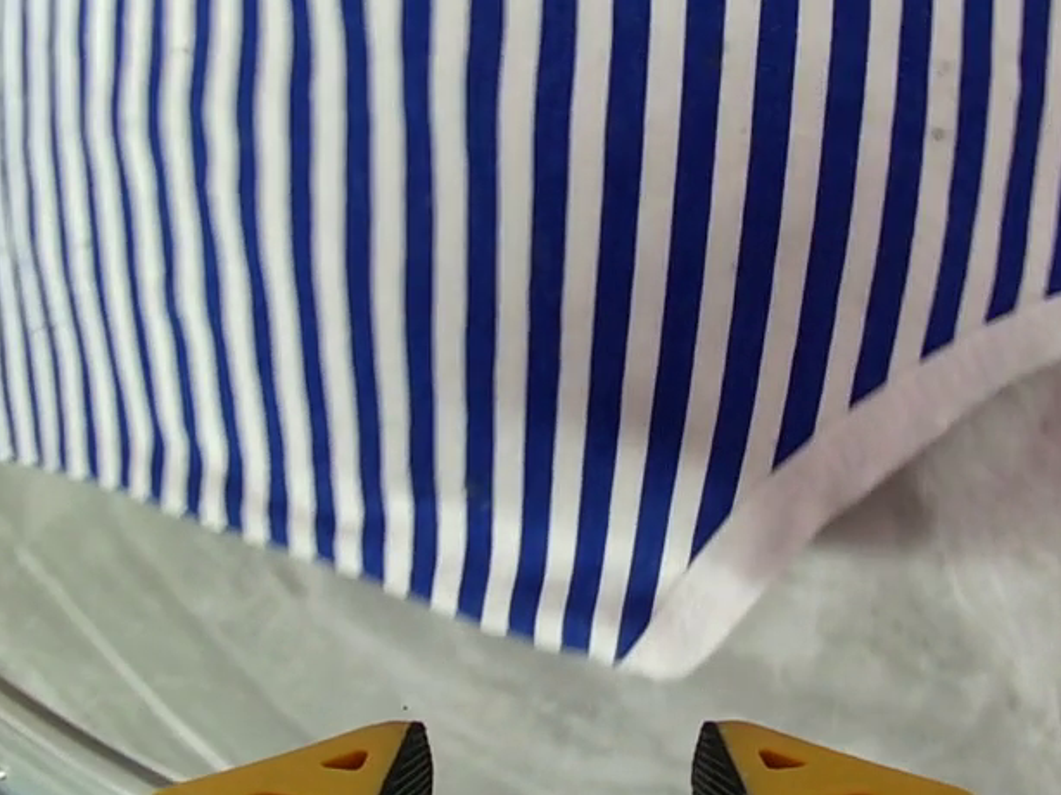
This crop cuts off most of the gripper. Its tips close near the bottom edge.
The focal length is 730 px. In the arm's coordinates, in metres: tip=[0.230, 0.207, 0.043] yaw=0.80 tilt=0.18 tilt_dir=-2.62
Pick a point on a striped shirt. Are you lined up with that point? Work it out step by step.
Striped shirt: pixel (540, 260)
Spot straight below the gripper: (608, 593)
Offset right in the picture ≈ -0.010 m
Offset up in the picture ≈ 0.057 m
Picture right, in the arm's axes = (cos(yaw), sin(yaw)) = (cos(0.80), sin(0.80)) = (0.697, 0.717)
Picture up, in the arm's axes = (-sin(yaw), cos(yaw)) = (-0.717, 0.697)
Move = offset right * picture right + offset up * picture up = -0.010 * (0.697, 0.717) + 0.057 * (-0.717, 0.697) = (-0.048, 0.033) m
Goal = tip + move = (0.230, 0.207) + (-0.048, 0.033) = (0.182, 0.240) m
Length of the move = sqrt((-0.048)^2 + 0.033^2) = 0.058 m
Lined up (within 0.02 m)? 0.058 >= 0.02, so no
